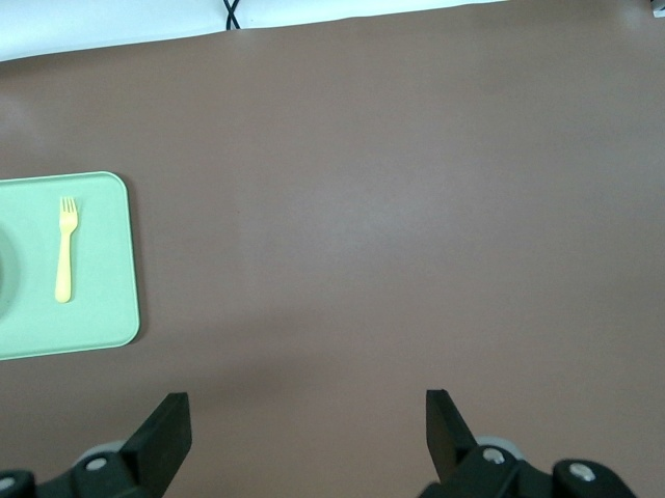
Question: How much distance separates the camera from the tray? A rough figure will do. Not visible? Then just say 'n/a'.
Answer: From where the picture was taken, the tray is about 0.60 meters away.

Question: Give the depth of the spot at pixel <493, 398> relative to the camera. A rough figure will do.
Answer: From the look of it, the spot at pixel <493, 398> is 0.64 meters from the camera.

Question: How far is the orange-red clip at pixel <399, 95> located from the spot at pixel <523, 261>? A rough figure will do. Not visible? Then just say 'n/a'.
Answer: n/a

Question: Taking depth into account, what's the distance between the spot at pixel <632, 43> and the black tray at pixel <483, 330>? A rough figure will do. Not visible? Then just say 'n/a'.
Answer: n/a

